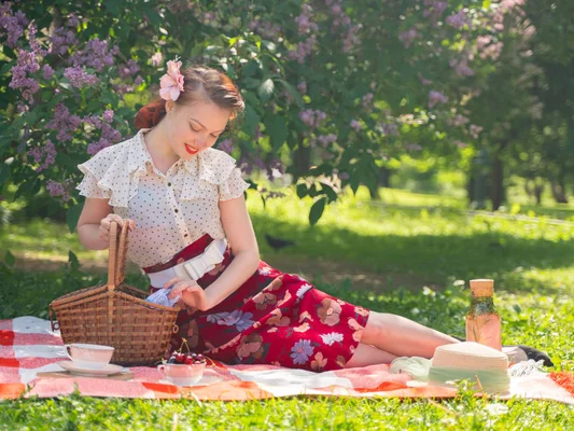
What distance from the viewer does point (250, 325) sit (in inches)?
158

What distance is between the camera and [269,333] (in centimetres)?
400

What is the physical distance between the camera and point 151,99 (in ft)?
13.9

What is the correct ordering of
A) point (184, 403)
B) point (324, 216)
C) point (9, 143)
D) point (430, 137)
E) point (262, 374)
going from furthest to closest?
point (324, 216), point (430, 137), point (9, 143), point (262, 374), point (184, 403)

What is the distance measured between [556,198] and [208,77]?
30306 mm

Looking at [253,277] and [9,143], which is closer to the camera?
[253,277]

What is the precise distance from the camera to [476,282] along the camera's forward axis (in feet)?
13.4

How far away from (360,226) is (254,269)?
11000 mm

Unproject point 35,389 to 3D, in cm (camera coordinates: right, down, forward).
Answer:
(-83, 57, 318)

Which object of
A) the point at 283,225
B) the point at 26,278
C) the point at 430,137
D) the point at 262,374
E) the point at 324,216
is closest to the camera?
the point at 262,374

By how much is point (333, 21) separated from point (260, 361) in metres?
3.48

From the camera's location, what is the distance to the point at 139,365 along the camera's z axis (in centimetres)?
370

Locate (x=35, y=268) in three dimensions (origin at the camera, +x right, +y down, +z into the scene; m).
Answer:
(-2.11, 0.45, 8.06)

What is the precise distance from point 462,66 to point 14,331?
4327 millimetres

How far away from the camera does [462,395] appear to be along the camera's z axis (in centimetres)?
334

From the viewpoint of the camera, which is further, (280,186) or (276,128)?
(280,186)

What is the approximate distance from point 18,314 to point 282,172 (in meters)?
2.21

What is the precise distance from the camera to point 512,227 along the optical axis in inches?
568

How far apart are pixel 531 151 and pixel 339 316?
11405mm

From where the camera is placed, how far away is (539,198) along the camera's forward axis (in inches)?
1185

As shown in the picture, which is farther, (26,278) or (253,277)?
(26,278)

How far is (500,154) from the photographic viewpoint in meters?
14.8

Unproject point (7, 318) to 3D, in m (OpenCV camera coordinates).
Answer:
(-1.53, 0.56, 5.25)
